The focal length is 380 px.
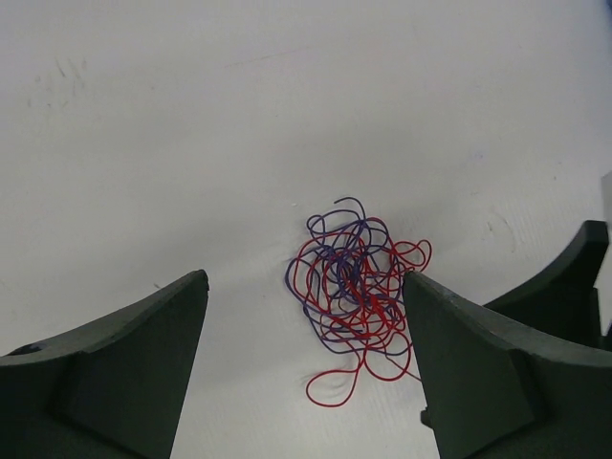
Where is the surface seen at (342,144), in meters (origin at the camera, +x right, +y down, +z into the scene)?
(0.031, -0.082, 0.340)

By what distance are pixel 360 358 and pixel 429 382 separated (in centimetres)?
21.4

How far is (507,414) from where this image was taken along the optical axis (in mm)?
72

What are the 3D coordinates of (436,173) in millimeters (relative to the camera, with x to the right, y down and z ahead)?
(119, -57, 347)

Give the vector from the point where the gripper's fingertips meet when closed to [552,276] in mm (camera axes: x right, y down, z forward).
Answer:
(143, 7, 66)

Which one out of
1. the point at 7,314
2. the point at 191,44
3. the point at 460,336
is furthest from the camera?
the point at 191,44

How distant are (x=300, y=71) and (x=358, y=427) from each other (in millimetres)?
319

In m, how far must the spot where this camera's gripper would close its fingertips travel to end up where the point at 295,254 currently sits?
0.177

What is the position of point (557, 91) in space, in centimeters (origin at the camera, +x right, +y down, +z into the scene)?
(24.7, -14.3, 36.9)

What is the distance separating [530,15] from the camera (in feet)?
1.226

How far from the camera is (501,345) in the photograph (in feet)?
0.249

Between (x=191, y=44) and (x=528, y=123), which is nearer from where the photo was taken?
(x=191, y=44)

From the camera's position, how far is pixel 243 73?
0.337 metres

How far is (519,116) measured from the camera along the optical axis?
36.2 cm

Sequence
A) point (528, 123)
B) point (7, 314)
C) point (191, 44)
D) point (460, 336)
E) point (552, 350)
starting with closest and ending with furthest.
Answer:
point (552, 350)
point (460, 336)
point (7, 314)
point (191, 44)
point (528, 123)

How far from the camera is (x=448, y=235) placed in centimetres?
34.3

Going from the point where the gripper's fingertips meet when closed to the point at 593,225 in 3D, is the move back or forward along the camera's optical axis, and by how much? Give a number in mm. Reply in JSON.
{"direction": "forward", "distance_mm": 50}

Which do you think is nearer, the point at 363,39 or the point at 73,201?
the point at 73,201

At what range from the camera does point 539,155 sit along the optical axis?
0.360 metres

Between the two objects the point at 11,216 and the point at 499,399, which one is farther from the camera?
the point at 11,216

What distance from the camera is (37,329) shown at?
29.9 cm

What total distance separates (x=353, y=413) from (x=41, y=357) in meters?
0.297

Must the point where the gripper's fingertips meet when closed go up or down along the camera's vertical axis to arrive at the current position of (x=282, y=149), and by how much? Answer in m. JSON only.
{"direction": "up", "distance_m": 0.093}

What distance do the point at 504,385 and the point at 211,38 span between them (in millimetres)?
359

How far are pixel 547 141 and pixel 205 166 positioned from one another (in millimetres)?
327

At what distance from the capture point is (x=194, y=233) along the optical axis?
0.319 m

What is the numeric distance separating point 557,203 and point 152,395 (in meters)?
0.389
